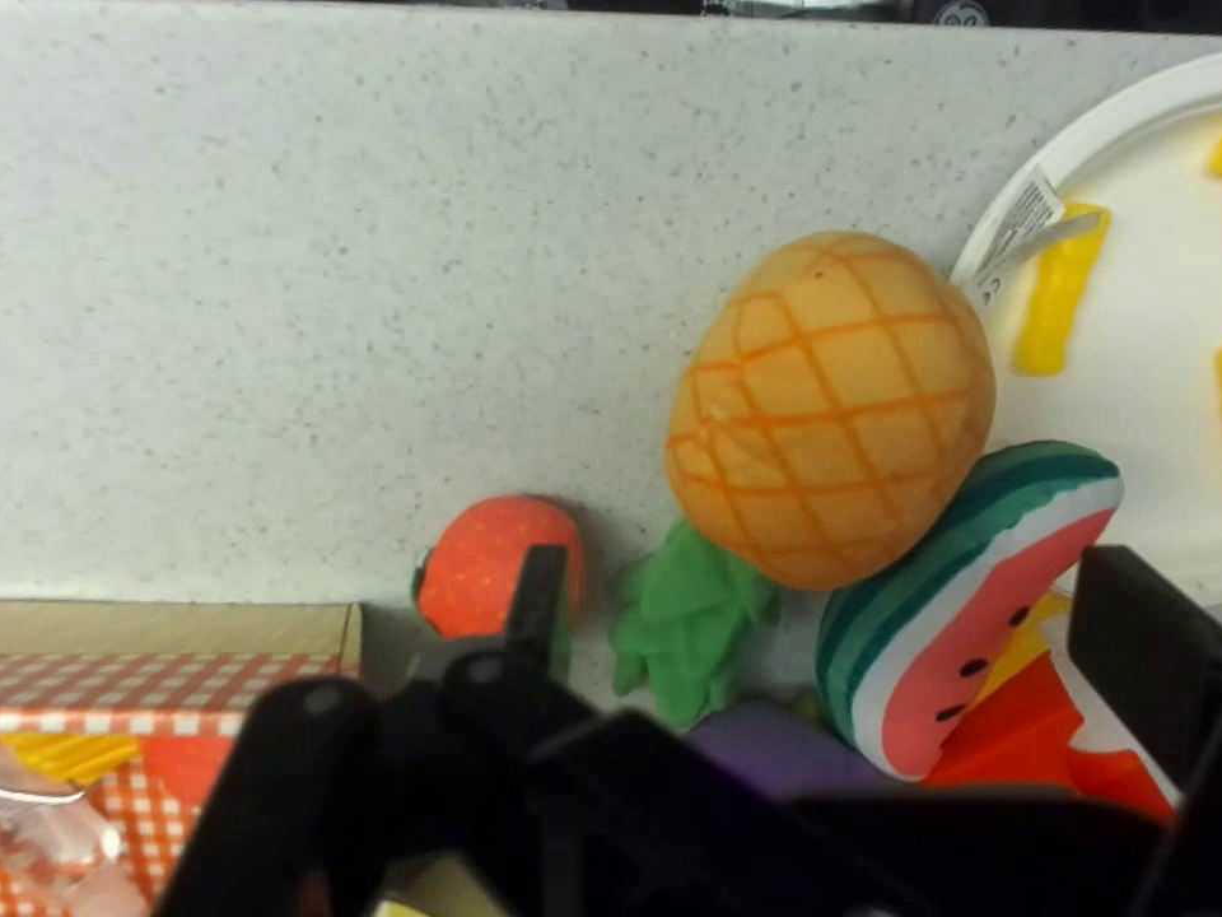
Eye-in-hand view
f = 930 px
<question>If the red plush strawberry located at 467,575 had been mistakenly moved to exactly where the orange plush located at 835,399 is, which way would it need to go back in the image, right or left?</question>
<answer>Left.</answer>
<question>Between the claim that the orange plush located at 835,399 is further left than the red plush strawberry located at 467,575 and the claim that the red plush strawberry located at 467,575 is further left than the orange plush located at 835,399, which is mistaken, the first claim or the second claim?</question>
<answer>The first claim.</answer>
